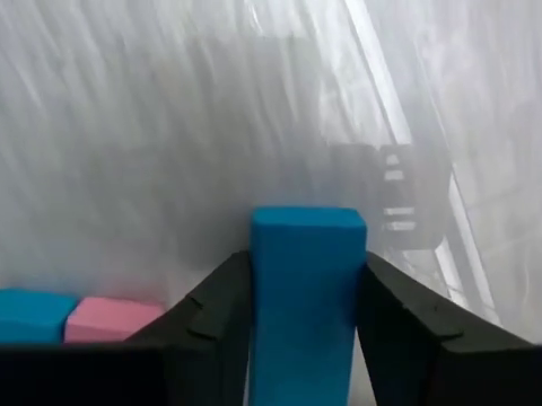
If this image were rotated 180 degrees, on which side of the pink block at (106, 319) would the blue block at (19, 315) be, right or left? Right
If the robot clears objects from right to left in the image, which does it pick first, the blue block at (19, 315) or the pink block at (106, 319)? The pink block
